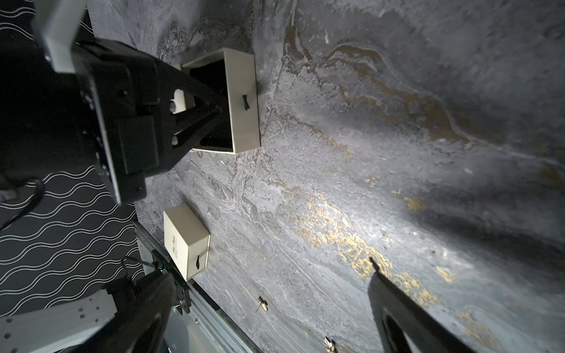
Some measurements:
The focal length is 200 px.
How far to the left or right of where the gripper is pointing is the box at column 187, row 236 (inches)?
Estimate: 5.0 in to the left.
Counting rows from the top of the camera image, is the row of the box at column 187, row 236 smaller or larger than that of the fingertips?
The row number is smaller for the box at column 187, row 236.
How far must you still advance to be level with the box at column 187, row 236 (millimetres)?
Approximately 153 mm.
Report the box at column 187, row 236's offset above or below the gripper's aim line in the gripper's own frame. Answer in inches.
The gripper should go 4.5 in down.
